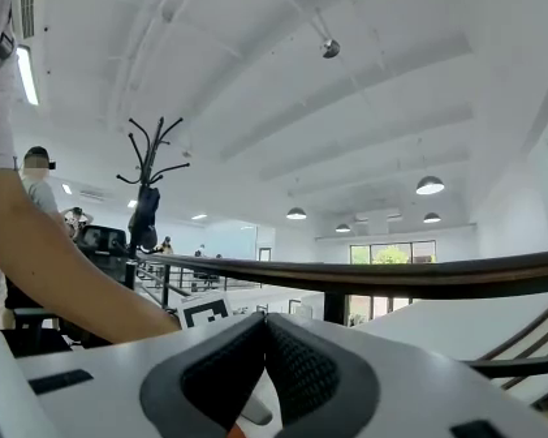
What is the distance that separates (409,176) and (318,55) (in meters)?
4.62

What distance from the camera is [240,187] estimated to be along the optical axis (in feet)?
23.16

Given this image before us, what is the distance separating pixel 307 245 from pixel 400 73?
256.51 inches

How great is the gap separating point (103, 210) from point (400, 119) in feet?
34.06

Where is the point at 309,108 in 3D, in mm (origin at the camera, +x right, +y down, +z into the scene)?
(733, -2234, 3659)

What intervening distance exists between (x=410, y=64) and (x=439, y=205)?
5799 millimetres

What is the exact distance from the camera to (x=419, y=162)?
15.793 feet

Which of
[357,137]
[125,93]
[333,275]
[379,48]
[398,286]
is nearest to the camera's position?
[398,286]

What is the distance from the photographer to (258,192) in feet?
23.60

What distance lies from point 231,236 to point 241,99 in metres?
5.19

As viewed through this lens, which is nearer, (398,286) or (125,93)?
(398,286)

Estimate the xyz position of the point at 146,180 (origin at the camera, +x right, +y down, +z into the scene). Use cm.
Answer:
(-70.9, -21.2, 96.0)

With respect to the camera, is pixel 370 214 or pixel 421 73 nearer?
pixel 421 73

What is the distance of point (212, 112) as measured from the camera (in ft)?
12.51

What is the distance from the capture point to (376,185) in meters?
6.14

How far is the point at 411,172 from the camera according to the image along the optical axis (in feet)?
16.54

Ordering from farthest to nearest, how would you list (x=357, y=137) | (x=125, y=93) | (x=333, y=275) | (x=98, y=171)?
(x=98, y=171)
(x=357, y=137)
(x=125, y=93)
(x=333, y=275)

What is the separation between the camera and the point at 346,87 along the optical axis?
314.8cm

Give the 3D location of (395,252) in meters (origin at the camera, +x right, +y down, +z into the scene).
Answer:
(5.033, 1.392, 7.476)

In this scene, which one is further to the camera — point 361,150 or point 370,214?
point 370,214

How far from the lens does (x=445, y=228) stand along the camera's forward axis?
624.3cm

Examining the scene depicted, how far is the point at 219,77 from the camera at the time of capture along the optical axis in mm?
2937

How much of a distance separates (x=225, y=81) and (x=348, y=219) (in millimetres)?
7101
